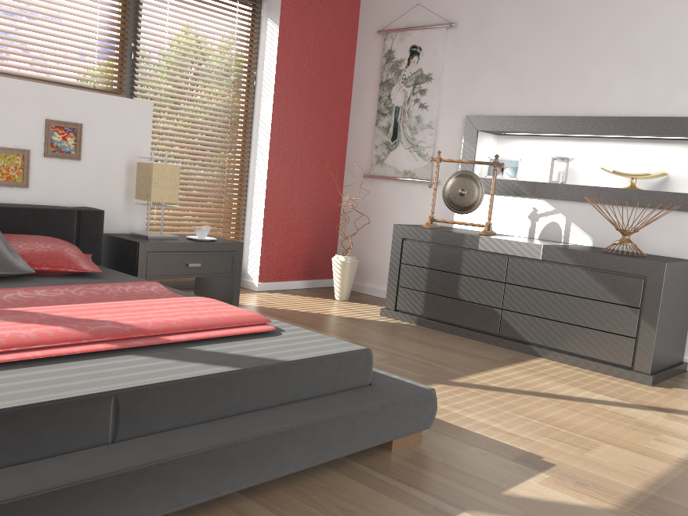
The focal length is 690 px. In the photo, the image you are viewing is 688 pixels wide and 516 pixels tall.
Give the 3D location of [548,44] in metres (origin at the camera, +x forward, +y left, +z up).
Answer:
(4.34, -1.27, 1.33)

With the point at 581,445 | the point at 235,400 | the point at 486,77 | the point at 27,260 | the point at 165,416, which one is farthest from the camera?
the point at 486,77

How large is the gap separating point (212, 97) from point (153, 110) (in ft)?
2.28

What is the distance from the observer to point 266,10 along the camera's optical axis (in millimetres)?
4932

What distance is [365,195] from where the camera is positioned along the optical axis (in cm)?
492

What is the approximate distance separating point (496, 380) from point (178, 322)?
1.64 m

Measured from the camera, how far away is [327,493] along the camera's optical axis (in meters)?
1.88

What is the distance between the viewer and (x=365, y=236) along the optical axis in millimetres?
5390

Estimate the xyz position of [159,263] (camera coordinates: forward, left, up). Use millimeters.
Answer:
(3799, 1007, -30)

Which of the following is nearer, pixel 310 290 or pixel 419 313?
pixel 419 313

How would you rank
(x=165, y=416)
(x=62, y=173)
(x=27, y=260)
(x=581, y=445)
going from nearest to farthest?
(x=165, y=416)
(x=581, y=445)
(x=27, y=260)
(x=62, y=173)

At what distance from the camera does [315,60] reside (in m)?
5.14

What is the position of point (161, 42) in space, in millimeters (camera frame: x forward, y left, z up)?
(4395, 1153, 1358)

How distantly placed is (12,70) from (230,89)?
4.83 feet

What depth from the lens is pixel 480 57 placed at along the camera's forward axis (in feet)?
15.3

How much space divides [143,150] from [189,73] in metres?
0.82

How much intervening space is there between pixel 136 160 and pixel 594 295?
8.77 feet

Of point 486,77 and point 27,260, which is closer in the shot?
point 27,260

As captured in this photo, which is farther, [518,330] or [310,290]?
[310,290]

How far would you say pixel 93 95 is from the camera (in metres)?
3.85

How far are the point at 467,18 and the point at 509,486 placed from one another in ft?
11.7

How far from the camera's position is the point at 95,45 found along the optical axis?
4.09 meters

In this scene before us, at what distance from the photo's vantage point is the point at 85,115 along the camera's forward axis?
383 cm
